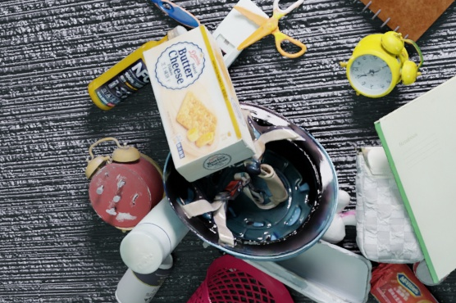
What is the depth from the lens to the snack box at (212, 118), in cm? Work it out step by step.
Edges: (171, 38), (219, 170)
Actual span parallel to the image plane ≈ 20.3 cm
Span in pixels = sqrt((219 - 171)^2 + (170 - 38)^2) = 140 px
Focal length ≈ 750 px
Distance = focal length * actual span / span in pixels = 750 * 20.3 / 140 = 108.8 cm
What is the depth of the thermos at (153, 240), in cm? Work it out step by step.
Edges: (177, 215), (127, 266)
Actual span parallel to the image plane ≈ 11.1 cm
Span in pixels = sqrt((177 - 127)^2 + (266 - 215)^2) = 71 px
Distance = focal length * actual span / span in pixels = 750 * 11.1 / 71 = 117.3 cm
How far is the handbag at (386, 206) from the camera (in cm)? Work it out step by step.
Edges: (362, 148), (403, 263)
Actual span parallel to the image plane ≈ 18.1 cm
Span in pixels = sqrt((403 - 362)^2 + (263 - 148)^2) = 122 px
Distance = focal length * actual span / span in pixels = 750 * 18.1 / 122 = 111.3 cm
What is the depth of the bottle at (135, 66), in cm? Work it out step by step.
Edges: (90, 98), (186, 29)
Actual span parallel to the image plane ≈ 18.5 cm
Span in pixels = sqrt((186 - 90)^2 + (98 - 29)^2) = 118 px
Distance = focal length * actual span / span in pixels = 750 * 18.5 / 118 = 117.6 cm
